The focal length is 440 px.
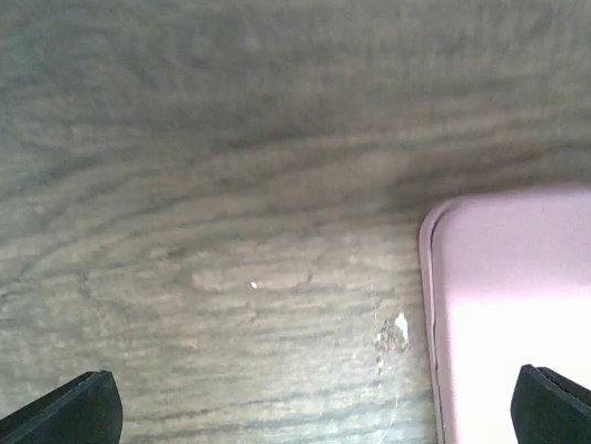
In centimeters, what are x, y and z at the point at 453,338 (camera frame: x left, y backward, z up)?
(-5.2, -14.1, -3.9)

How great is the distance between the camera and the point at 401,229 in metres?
0.169

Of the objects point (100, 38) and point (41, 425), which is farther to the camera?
point (100, 38)

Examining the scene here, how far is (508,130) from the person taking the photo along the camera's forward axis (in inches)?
6.51

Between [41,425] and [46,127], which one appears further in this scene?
[46,127]

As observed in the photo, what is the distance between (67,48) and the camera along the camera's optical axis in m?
0.174

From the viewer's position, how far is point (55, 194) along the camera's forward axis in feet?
0.580

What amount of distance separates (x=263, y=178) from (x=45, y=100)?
0.091m

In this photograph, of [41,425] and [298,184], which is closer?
[41,425]

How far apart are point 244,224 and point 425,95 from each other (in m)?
0.086

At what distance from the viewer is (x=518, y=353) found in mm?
139

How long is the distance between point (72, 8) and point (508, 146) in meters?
0.176

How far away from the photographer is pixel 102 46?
173mm

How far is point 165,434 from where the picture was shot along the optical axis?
0.179 meters

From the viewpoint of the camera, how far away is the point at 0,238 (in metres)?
0.179

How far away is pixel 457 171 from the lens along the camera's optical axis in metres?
0.167

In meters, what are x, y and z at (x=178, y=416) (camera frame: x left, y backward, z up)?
(0.048, -0.178, -0.080)

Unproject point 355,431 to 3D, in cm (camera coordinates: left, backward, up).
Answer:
(-2.5, -17.4, -8.6)

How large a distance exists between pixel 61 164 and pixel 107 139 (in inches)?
0.83

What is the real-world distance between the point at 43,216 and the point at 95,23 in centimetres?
7.8
